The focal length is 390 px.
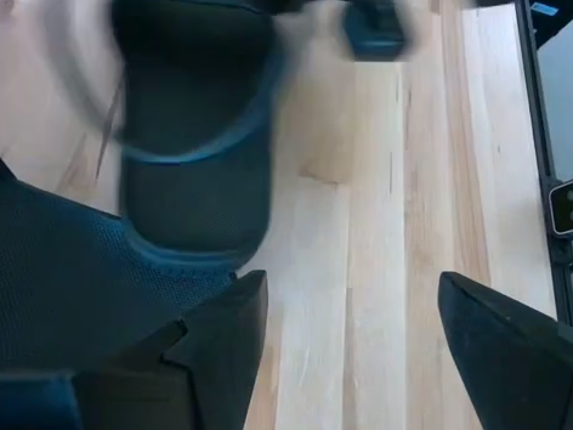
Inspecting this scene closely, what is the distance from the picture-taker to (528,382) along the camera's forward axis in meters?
0.065

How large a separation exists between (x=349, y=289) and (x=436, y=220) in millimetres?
96

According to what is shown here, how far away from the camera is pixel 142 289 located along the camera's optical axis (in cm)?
22.4

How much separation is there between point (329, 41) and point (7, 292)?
0.974 feet

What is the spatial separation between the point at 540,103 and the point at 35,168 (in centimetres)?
43.8

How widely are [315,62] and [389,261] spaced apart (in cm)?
18.1

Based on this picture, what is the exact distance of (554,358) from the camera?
58 millimetres

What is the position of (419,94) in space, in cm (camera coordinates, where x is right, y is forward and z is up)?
(12.0, 34.7, 10.9)

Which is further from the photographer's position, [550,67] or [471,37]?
[550,67]

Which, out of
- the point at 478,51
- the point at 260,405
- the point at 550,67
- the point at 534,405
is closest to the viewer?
the point at 534,405

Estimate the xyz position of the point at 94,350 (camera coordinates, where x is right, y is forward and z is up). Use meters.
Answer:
(-0.098, 0.209, -0.070)

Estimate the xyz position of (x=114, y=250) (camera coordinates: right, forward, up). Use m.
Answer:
(-0.096, 0.228, -0.020)

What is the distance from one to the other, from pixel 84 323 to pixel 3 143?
13.8cm

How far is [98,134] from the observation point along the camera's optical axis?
28.2 cm

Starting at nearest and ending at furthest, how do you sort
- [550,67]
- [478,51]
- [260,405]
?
[260,405] → [478,51] → [550,67]

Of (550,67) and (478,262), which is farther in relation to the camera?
(550,67)

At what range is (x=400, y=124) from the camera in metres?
0.333

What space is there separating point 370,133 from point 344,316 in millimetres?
153

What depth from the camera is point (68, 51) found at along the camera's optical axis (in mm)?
300

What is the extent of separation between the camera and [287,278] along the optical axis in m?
0.272

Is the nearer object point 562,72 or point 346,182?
point 346,182

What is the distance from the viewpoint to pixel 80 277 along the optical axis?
221 mm

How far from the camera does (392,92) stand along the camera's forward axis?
0.342 meters
